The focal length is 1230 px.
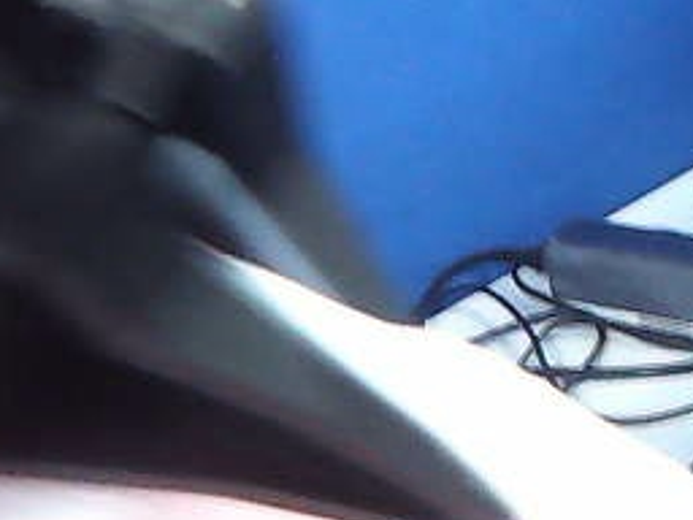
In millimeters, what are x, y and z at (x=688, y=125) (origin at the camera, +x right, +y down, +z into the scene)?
(203, -80, 722)

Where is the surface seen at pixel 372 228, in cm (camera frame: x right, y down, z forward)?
(1.4, -1.7, 68.0)

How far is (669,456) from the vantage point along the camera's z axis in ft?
1.960

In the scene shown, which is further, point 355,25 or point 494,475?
point 355,25

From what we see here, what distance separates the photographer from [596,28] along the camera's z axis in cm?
66.1

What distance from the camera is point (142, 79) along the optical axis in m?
0.163

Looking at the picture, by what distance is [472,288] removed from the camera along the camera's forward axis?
2.378 ft

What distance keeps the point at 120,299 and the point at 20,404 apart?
3.3cm

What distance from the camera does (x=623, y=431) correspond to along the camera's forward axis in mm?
619

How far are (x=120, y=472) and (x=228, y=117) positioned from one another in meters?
0.051

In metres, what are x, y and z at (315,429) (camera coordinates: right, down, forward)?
(-0.004, 0.022, 0.159)

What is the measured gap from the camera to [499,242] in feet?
2.349

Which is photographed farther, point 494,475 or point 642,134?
point 642,134

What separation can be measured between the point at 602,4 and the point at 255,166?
52.0 centimetres

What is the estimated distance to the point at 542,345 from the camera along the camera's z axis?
676 millimetres

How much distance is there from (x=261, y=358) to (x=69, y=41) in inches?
1.93

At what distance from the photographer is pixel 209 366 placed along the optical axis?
154mm

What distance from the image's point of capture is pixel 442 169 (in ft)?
2.210

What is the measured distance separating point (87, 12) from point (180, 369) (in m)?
0.052
